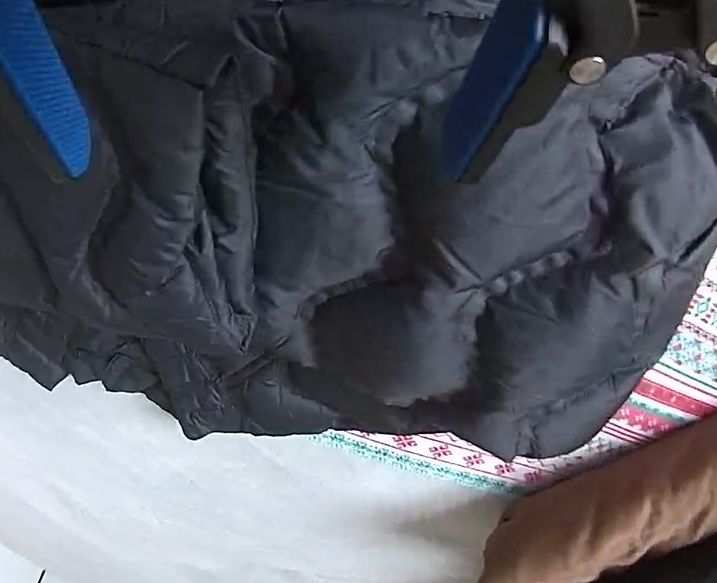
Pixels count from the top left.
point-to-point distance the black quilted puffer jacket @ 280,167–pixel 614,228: 4.6 inches
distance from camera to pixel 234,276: 7.8 inches
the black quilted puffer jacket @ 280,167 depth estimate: 6.6 inches
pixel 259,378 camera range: 11.3 inches
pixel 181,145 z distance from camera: 6.3 inches
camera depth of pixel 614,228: 6.4 inches
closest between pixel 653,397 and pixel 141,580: Pixel 653,397
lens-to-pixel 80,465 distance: 17.8 inches
